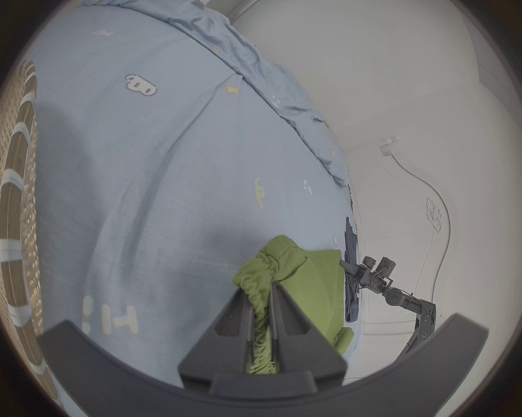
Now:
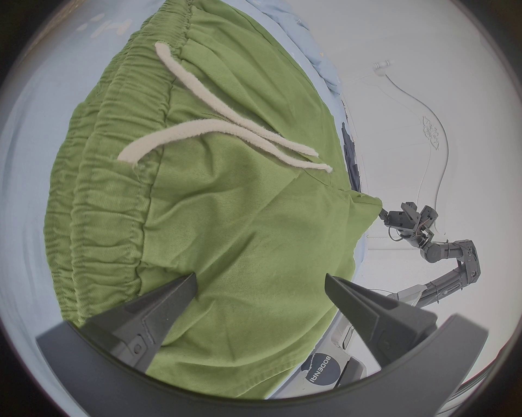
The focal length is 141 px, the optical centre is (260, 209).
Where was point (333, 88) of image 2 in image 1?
[341, 183]
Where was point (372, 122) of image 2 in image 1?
[376, 208]
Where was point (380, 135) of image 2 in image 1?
[383, 222]
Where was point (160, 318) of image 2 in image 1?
on the gripper
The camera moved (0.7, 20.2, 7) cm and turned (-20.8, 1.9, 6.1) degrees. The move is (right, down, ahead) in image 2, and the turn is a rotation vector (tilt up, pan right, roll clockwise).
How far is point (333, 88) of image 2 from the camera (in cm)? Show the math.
Same point in image 1: (341, 183)
Lens distortion: too large to triangulate
Estimated depth ≈ 55.1 cm
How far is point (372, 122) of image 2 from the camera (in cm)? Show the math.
Same point in image 1: (376, 208)
Lens distortion: too large to triangulate
Estimated depth ≈ 70.4 cm
